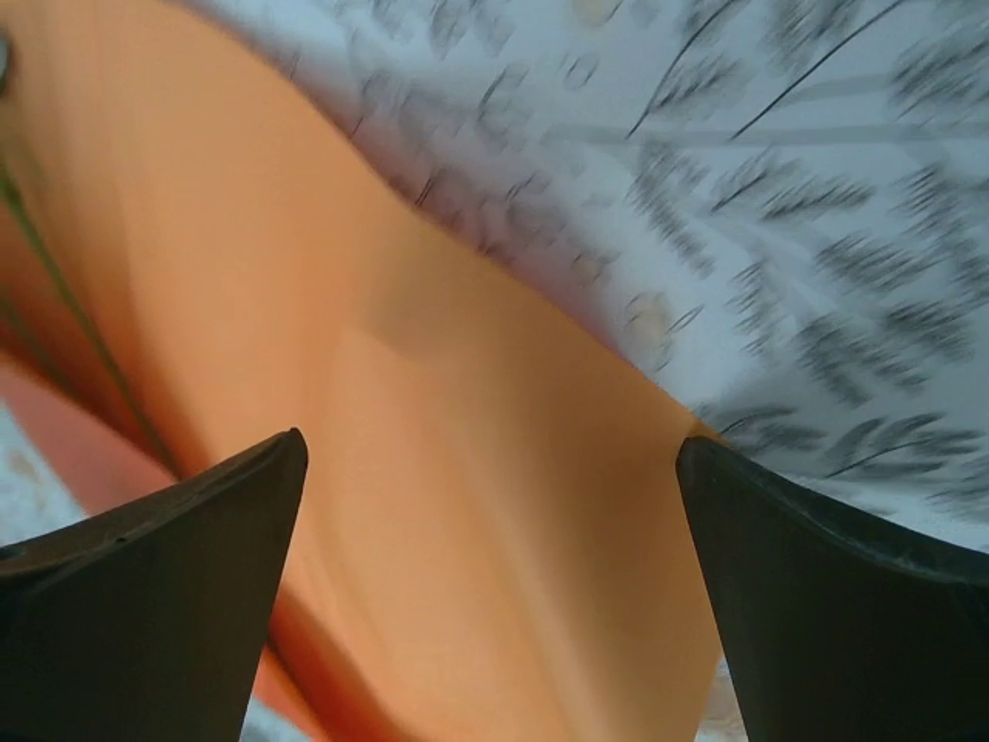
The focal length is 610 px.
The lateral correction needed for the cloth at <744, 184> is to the right.
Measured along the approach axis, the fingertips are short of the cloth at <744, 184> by 20 millimeters.
